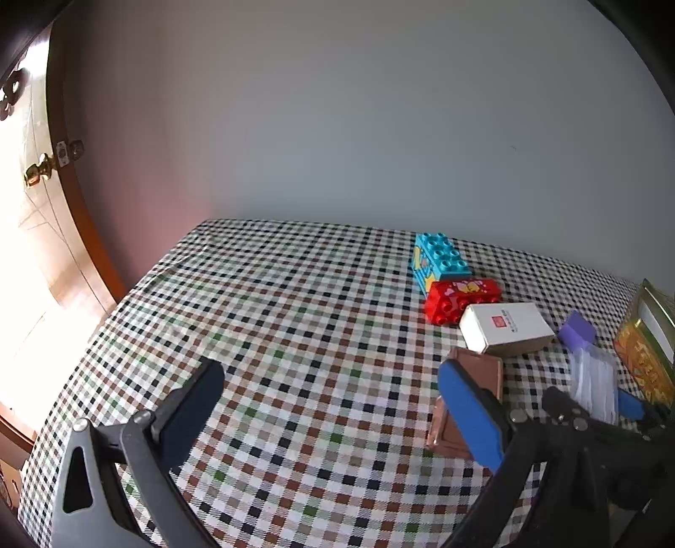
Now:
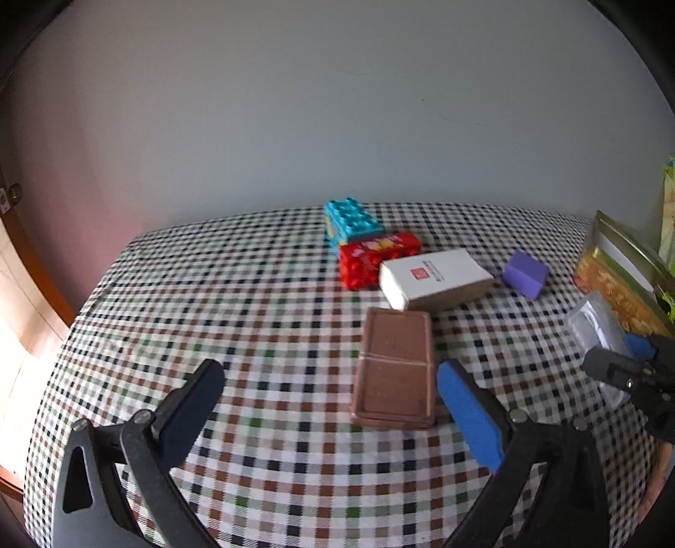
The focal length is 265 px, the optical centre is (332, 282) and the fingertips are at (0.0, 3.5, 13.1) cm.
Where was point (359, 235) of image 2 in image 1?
[451, 274]
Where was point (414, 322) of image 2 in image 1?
[489, 366]
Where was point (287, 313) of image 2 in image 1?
[373, 336]
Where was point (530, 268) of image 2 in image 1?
[581, 328]
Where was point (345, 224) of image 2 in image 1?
[439, 261]
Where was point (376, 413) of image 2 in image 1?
[454, 442]
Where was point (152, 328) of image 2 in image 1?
[225, 323]
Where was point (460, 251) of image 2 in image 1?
[531, 304]
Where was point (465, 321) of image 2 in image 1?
[526, 370]
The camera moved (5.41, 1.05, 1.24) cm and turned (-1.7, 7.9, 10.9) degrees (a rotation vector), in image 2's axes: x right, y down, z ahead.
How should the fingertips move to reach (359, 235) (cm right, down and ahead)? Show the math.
Match in image 1: (451, 274)
Lens distortion: too large to triangulate
Depth by eye ~ 23.4 cm
Right of the camera = (x - centre x) * depth / focal length = (359 - 332) * 23.4 / 265 = 2.4 cm
Down from the camera = (y - centre y) * depth / focal length = (235 - 282) * 23.4 / 265 = -4.2 cm
Offset = (right, down, depth) - fingertips = (2.4, -4.2, 23.4) - (0.0, 3.5, 13.1) = (2.4, -7.7, 10.3) cm
Is that point where the fingertips would close? no
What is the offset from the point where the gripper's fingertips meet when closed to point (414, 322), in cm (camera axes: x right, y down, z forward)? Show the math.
Match in image 1: (489, 366)
Lens distortion: too large to triangulate
Depth by eye ~ 18.6 cm
Right of the camera ~ 6.0 cm
Down from the camera ~ 3.0 cm
Offset = (right, down, depth) - fingertips = (6.0, 3.0, 18.6) - (0.0, 3.5, 13.1) = (6.0, -0.5, 5.5) cm
Is that point where the fingertips would close? no
